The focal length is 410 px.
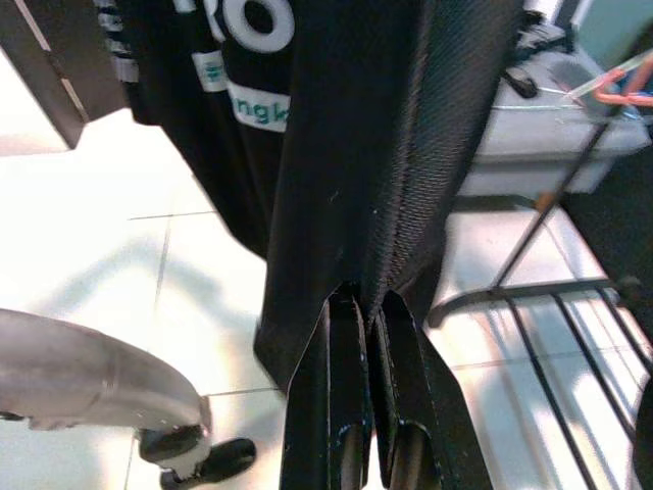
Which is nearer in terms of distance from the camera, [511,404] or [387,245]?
[387,245]

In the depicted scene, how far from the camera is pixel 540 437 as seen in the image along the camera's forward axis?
0.784 metres

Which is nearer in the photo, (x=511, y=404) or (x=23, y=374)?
(x=23, y=374)

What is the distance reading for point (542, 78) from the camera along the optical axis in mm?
950

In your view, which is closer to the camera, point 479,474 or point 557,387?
point 479,474

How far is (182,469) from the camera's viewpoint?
622mm

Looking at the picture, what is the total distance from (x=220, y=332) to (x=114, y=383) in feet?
1.657

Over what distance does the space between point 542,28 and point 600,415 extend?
0.936 meters

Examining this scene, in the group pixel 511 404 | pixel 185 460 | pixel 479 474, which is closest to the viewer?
pixel 479 474

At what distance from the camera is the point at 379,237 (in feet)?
0.288

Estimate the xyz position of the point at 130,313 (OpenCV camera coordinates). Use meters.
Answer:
(-0.452, 0.181, 0.949)

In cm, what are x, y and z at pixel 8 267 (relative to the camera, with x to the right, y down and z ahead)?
(-79.0, 8.0, 101.9)

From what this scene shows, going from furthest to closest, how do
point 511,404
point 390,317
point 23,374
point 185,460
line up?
1. point 511,404
2. point 185,460
3. point 23,374
4. point 390,317

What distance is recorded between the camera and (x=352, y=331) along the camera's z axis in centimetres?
7.9

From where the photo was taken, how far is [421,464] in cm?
6.4

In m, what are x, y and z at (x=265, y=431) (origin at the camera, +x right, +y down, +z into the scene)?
(-0.114, 0.385, 0.800)

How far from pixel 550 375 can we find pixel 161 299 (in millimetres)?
884

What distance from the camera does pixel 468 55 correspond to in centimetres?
8.0

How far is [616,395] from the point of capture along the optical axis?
0.819 metres

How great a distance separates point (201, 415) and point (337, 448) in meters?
0.595

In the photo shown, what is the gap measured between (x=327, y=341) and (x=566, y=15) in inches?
54.83

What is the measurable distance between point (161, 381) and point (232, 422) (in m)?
0.380

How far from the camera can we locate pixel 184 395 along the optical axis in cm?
52.8
